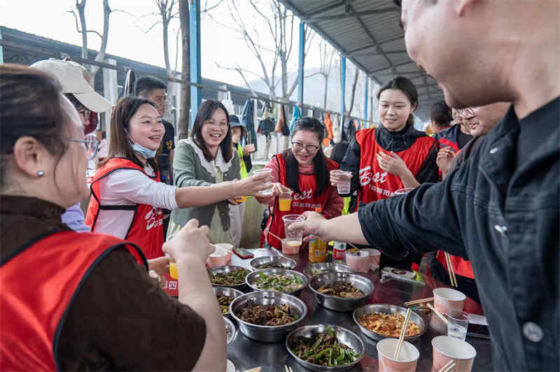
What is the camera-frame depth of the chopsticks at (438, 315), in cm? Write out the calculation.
Edge pixels: (426, 303), (448, 323)
True span parallel to the image plane ≈ 16.8 cm
Span in pixels = √((448 − 426)² + (323 − 303)²) = 30 px
Focal length ≈ 320 px
Depth = focal length × true span / span in pixels = 320 × 16.8 / 30 = 179.2 cm
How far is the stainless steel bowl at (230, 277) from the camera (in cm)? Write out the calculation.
Edge pixels: (209, 269), (247, 275)
True span parallel to the image plane ≈ 30.2 cm
Span in pixels = √((247 − 209)² + (275 − 269)²) = 38 px
Depth = focal length × true span / span in pixels = 320 × 30.2 / 38 = 254.3 cm
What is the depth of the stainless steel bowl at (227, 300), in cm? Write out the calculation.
Edge pixels: (214, 293), (243, 293)
True span parallel to the image plane ≈ 18.7 cm
Span in pixels = 243 − 214 = 29 px
Depth = focal length × true span / span in pixels = 320 × 18.7 / 29 = 206.3 cm
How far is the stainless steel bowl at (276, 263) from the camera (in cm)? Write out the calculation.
Edge pixels: (250, 262), (296, 262)
True span parallel to the image plane ≈ 38.9 cm
Span in pixels = 296 − 250 = 46 px
Depth = focal length × true span / span in pixels = 320 × 38.9 / 46 = 270.6 cm
